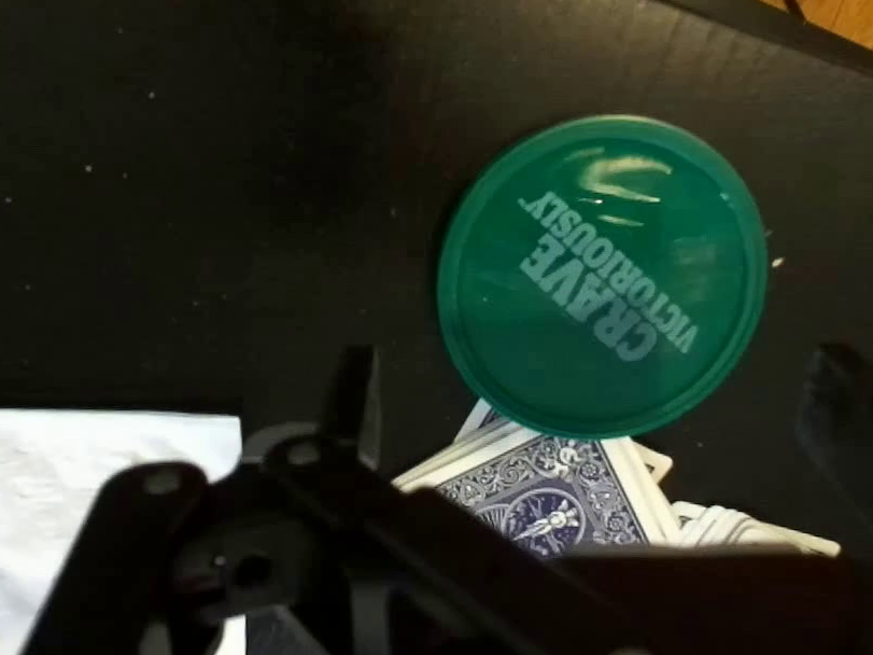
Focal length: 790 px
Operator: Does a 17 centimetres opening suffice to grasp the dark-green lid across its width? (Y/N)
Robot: Y
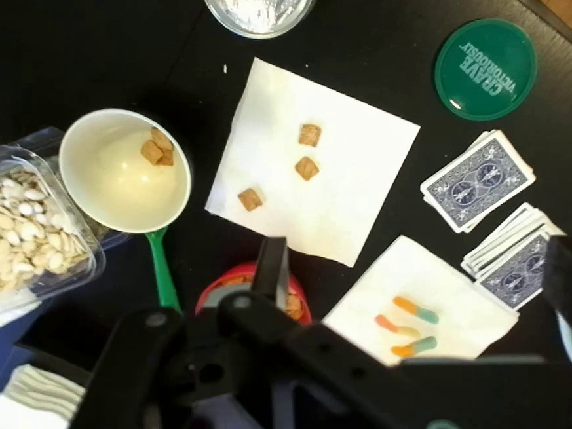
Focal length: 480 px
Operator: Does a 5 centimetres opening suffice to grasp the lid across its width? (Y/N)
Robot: N
